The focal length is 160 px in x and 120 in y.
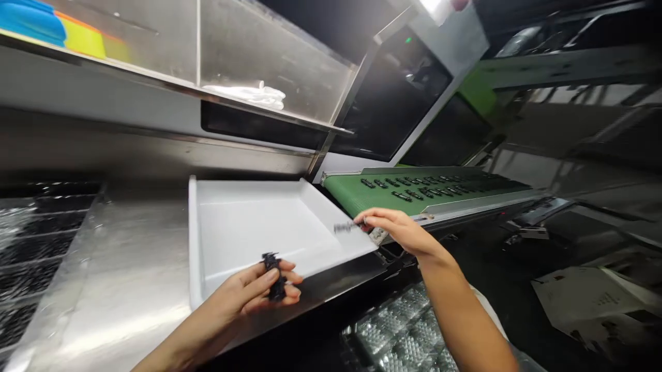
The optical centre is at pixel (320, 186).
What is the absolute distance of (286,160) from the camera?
0.705 meters

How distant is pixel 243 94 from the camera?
0.405 meters

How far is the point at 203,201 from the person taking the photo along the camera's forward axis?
49.8 cm

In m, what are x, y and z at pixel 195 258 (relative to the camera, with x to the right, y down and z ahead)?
(-0.206, 0.157, 0.270)

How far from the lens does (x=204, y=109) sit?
472mm

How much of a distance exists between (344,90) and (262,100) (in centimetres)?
31.4

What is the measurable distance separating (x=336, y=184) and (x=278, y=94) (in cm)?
39.3

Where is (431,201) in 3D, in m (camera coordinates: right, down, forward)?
(0.394, 0.069, 0.577)

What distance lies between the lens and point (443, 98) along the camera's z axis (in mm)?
871

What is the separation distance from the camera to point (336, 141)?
1.189m

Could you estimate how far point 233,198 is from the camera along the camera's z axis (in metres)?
0.548

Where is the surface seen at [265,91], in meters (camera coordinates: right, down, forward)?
(-0.141, -0.329, 0.424)

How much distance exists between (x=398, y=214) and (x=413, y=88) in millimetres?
1131

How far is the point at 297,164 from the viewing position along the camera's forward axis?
0.738 m

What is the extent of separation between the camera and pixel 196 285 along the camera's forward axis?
0.766 feet

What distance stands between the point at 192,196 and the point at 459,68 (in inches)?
49.30
